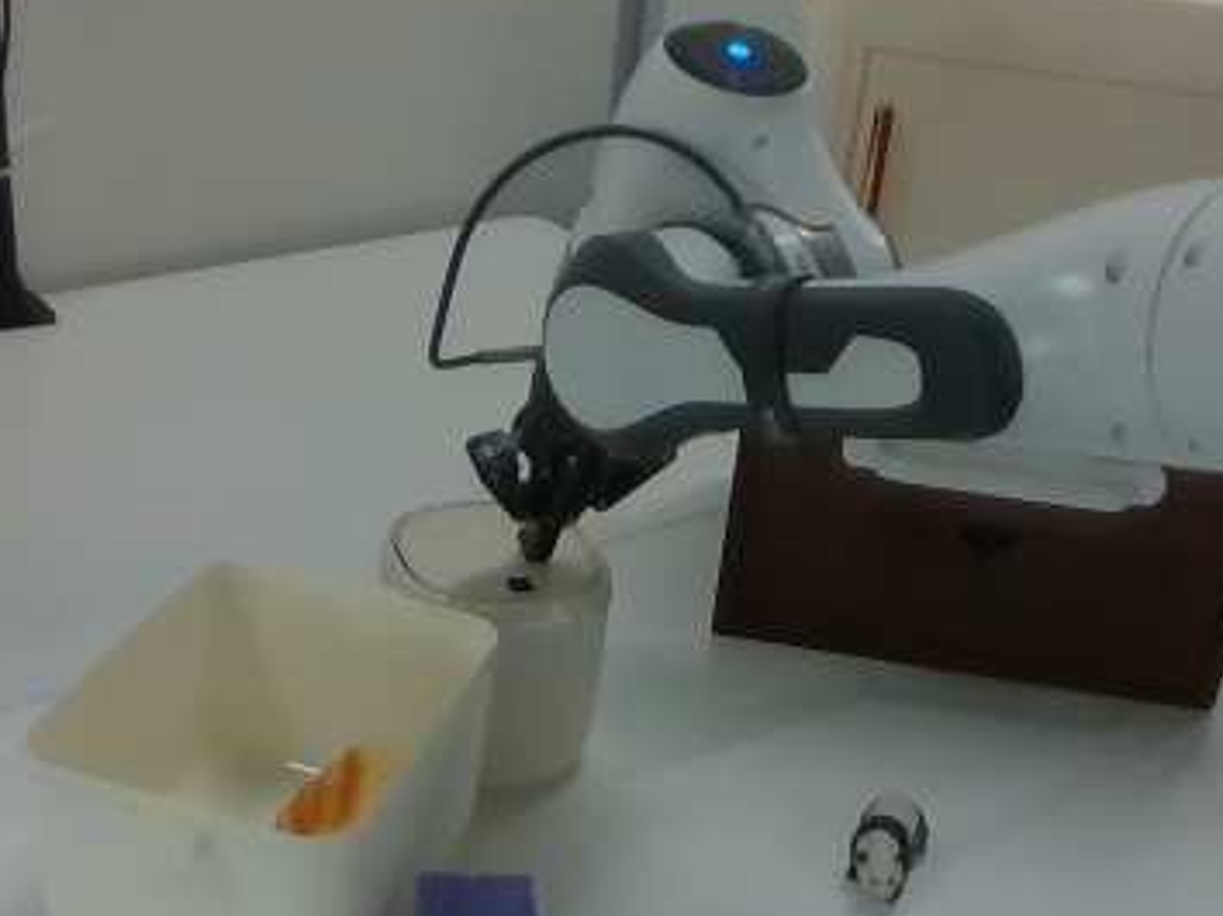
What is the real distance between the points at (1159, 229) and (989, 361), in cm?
7.6
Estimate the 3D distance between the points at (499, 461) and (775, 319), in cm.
33.2
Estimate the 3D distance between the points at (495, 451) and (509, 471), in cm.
1.5
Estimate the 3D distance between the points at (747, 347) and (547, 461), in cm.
31.1
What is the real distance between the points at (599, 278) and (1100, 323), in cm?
23.5
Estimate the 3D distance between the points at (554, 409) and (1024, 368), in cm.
37.5
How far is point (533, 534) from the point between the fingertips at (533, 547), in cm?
2.4
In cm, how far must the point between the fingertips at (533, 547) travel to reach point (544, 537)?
2.6
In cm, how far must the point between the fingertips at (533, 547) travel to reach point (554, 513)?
4.8
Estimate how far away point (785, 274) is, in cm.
94.1
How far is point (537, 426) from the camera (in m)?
1.14
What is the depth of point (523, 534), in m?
1.23
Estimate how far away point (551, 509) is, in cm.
120.4
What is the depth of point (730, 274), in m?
0.93
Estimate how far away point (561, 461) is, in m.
1.16
